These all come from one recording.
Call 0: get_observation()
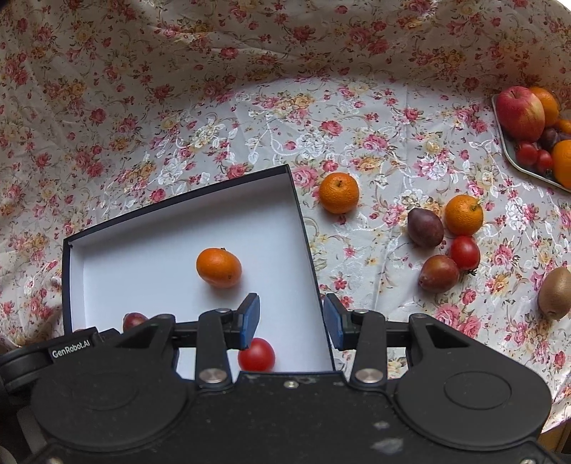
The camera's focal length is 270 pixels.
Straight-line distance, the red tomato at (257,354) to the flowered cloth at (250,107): 30.7 centimetres.
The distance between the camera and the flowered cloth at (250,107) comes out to 33.7 centimetres.
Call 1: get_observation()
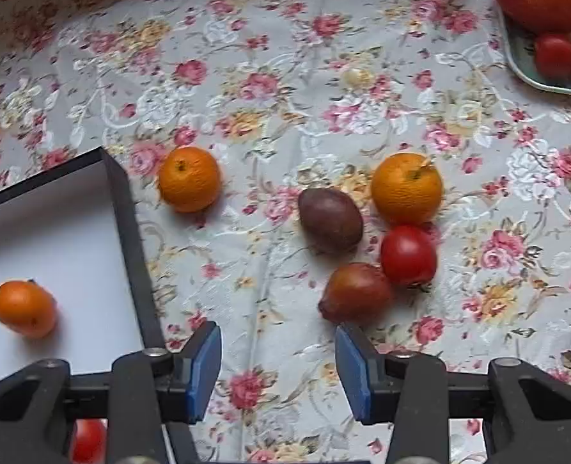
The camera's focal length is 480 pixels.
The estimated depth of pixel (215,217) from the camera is 30.4 centimetres.
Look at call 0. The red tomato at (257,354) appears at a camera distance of 21.2 centimetres.
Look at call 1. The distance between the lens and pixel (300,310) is 27.8 centimetres.
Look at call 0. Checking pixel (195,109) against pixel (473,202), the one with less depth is pixel (473,202).
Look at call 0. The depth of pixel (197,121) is 34.8 centimetres.
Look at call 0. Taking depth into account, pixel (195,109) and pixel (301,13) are 21.3 centimetres apart.
